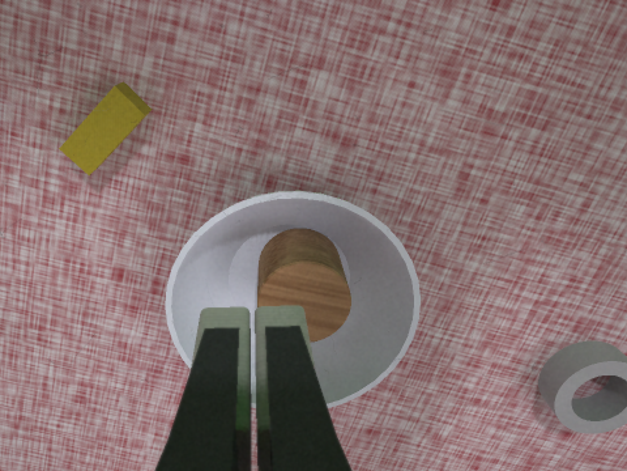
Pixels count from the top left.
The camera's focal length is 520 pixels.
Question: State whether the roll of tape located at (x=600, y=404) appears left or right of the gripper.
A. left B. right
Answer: B.

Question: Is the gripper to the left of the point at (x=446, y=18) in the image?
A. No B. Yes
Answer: B.

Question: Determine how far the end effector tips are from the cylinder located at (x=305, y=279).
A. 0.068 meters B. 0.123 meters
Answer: B.

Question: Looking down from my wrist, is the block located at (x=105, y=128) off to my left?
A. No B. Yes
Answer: B.

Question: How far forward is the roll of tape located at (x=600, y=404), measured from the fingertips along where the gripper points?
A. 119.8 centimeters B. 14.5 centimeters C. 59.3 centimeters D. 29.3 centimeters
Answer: B.

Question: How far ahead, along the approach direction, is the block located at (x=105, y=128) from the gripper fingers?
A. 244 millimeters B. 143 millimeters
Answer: B.

